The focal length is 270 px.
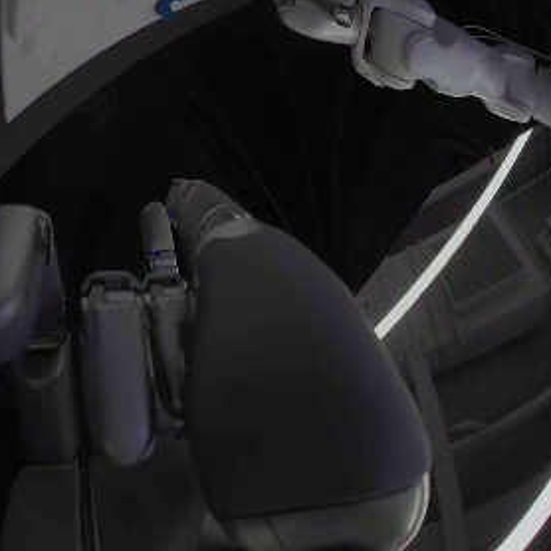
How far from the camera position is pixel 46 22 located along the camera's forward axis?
0.365 feet

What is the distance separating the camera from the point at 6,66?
10.8cm

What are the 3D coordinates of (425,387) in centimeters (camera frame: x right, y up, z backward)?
(118.8, -69.1, -190.7)

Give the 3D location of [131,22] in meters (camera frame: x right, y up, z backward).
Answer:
(-0.163, 0.249, -0.236)

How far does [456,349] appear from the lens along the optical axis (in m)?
1.94

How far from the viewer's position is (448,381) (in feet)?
6.21

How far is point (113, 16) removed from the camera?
194 mm

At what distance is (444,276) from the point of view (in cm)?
217.9

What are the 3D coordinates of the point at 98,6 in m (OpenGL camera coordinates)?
(-0.149, 0.196, -0.156)

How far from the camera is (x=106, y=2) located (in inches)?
6.37

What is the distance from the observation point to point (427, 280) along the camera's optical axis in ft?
5.32

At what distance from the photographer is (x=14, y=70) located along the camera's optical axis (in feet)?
0.39
